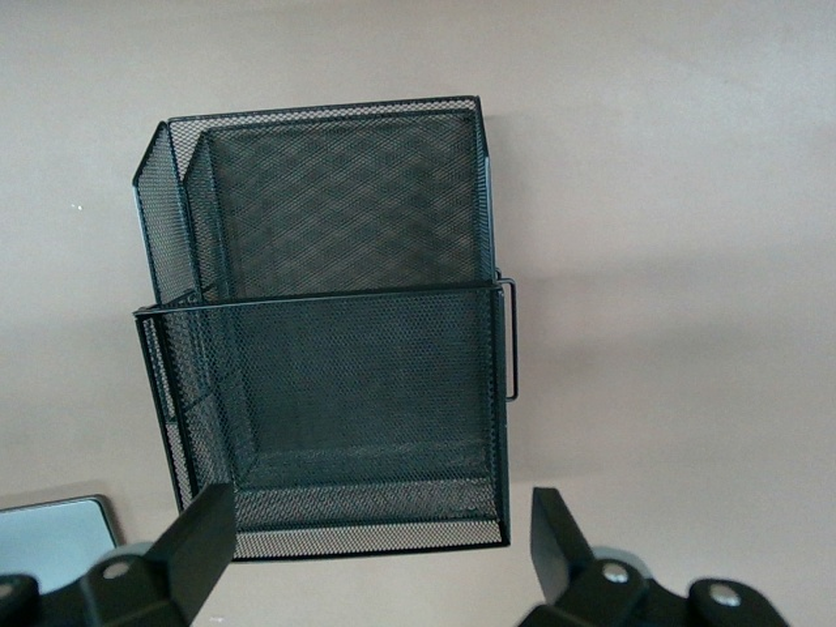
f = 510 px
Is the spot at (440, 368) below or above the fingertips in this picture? Above
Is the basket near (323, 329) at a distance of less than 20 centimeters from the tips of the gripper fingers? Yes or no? No
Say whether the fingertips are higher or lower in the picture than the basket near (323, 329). Lower
